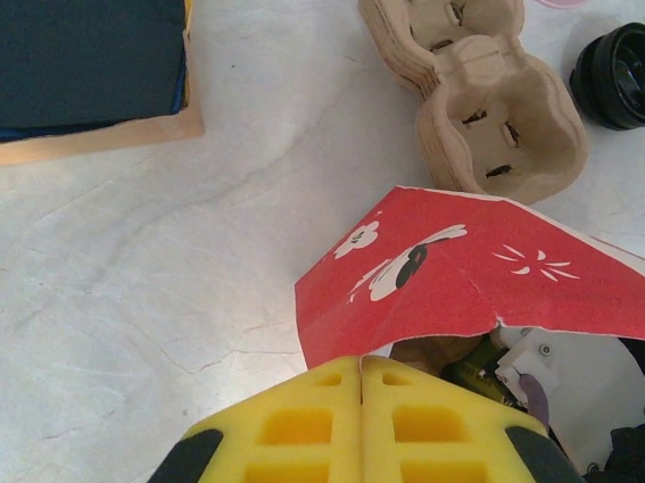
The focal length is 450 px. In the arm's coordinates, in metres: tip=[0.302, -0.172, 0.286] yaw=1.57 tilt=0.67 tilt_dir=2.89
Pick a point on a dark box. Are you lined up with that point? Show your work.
Dark box: pixel (85, 40)
Going straight down, the gripper lands at: (293, 320)
Offset right in the picture ≈ -0.153 m
Offset up in the picture ≈ 0.195 m
Picture right, in the arm's axes = (cos(yaw), sin(yaw)) = (cos(1.57), sin(1.57)) = (0.001, 1.000)
Picture up, in the arm's axes = (-sin(yaw), cos(yaw)) = (-1.000, 0.001)
Move = offset right × picture right + offset up × picture up = -0.153 × (0.001, 1.000) + 0.195 × (-1.000, 0.001) = (-0.195, -0.153) m
Goal = tip + move = (0.302, -0.172) + (-0.195, -0.153) = (0.107, -0.325) m
Distance to move = √((-0.195)² + (-0.153)²) = 0.248 m
Lined up (within 0.02 m)? 0.248 ≥ 0.02, so no
